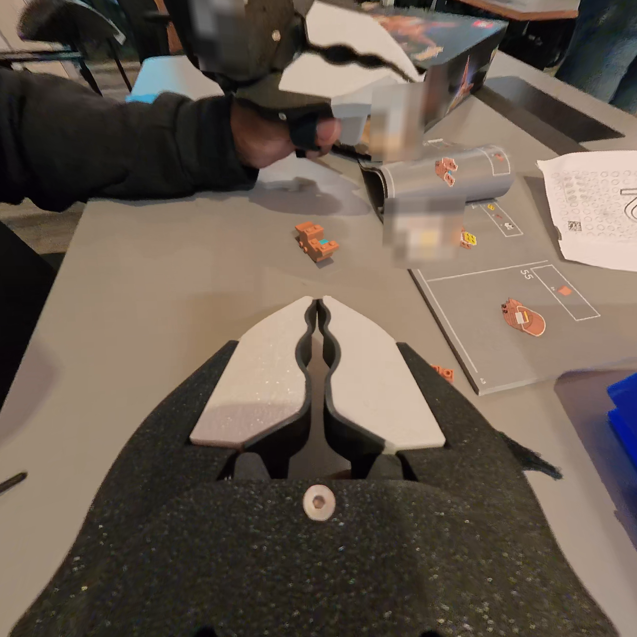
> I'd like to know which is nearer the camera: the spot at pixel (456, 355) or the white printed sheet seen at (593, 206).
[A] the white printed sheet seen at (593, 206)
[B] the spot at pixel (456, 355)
B
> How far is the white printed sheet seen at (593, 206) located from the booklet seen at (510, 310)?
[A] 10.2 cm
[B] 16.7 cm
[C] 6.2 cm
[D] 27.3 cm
B
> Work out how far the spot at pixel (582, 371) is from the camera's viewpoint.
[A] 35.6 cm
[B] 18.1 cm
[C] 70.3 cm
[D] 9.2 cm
B
